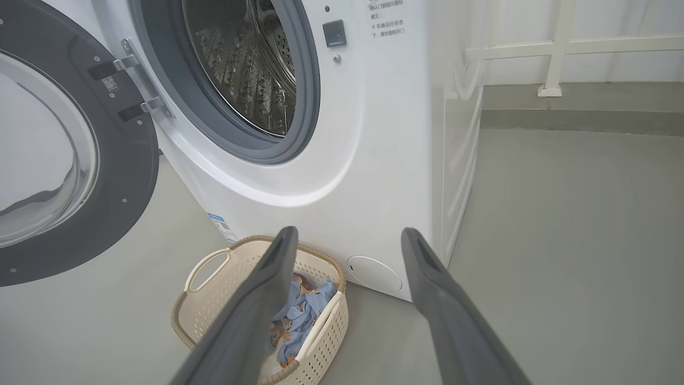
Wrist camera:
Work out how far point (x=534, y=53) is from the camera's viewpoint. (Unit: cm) 78.9 cm.
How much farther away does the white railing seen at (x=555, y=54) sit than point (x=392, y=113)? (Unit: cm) 51.1 cm.
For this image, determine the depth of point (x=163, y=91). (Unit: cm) 45.4 cm.
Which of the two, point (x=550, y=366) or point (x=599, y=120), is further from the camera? Point (x=599, y=120).
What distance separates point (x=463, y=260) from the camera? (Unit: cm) 54.0 cm.
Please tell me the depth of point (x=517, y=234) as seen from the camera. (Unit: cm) 55.7 cm.
